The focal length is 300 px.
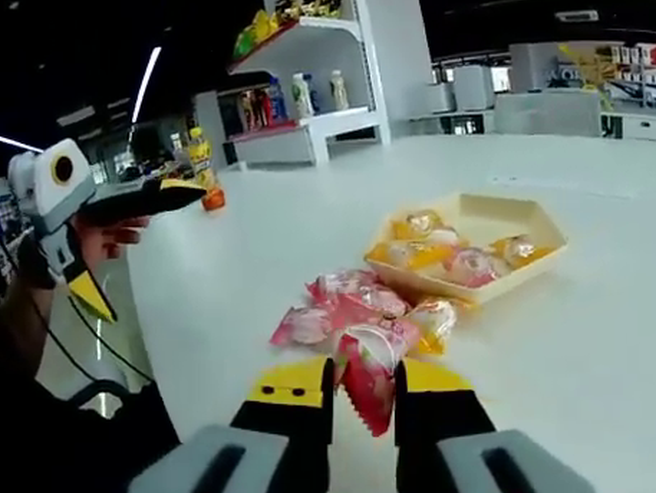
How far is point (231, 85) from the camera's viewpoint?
5.659 m

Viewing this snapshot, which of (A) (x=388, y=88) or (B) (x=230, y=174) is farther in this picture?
(A) (x=388, y=88)

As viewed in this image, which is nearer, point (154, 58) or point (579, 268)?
point (579, 268)

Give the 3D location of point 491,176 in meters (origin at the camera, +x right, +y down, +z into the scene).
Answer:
(0.321, -0.134, 0.522)

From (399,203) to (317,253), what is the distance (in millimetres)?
188

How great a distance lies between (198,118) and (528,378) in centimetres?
700.9

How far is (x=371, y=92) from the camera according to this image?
1.080 metres

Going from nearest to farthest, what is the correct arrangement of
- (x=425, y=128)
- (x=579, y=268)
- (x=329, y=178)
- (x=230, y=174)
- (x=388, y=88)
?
1. (x=579, y=268)
2. (x=329, y=178)
3. (x=230, y=174)
4. (x=388, y=88)
5. (x=425, y=128)

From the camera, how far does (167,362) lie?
0.816 ft

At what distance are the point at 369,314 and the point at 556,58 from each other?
6841 millimetres

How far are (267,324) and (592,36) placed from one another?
23.257ft

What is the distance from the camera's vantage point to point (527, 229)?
0.965ft

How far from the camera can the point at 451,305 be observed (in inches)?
8.24

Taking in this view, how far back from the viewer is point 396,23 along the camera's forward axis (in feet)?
8.196

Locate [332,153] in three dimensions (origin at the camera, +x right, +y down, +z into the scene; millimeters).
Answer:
(14, -385, 1212)

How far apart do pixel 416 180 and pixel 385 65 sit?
8.096ft

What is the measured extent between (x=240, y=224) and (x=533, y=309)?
0.524m

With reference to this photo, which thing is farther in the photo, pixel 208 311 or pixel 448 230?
pixel 208 311

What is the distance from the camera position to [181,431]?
174mm

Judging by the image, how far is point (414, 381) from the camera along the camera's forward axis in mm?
90

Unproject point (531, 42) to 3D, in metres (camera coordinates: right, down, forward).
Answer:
(3.888, -3.912, 3.869)

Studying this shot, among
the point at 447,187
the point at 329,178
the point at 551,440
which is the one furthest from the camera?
the point at 329,178

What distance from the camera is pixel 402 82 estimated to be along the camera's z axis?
2.652 metres
